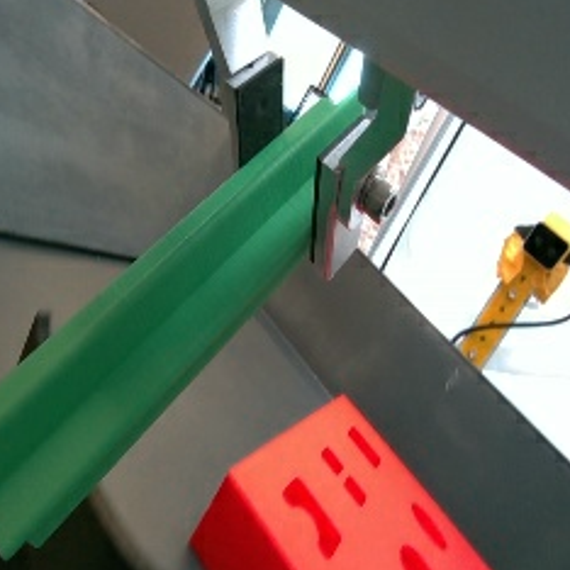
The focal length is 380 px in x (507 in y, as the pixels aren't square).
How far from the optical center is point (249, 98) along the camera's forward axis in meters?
0.129

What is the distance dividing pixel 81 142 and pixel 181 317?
0.343 m

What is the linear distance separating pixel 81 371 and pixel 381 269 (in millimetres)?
548

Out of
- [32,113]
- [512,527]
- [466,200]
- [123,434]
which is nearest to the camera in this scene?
[123,434]

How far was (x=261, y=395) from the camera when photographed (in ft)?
1.376

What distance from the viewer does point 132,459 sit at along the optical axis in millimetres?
253

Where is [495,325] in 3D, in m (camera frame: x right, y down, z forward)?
(0.287, 0.041, 0.521)

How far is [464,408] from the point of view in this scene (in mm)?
488

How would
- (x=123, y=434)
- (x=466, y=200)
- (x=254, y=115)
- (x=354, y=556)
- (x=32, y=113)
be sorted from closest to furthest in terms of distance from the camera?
(x=123, y=434) → (x=254, y=115) → (x=354, y=556) → (x=32, y=113) → (x=466, y=200)

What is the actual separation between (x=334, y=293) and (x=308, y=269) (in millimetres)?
51

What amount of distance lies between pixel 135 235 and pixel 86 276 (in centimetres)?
8.9

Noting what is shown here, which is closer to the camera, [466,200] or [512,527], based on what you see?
[512,527]

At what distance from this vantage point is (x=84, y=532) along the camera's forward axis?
0.151m

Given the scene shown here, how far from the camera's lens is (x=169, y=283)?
114mm

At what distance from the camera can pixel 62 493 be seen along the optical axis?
9.8 centimetres

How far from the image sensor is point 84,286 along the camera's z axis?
0.344 meters

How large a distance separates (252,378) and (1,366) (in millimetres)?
247

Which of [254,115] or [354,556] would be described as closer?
[254,115]

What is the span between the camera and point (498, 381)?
55.2cm

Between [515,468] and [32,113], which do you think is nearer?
[32,113]

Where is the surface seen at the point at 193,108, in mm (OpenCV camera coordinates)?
(-136, -197, 561)

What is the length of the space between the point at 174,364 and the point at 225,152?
54.9 cm

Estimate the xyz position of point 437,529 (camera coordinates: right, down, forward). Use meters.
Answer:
(0.141, 0.170, 0.352)
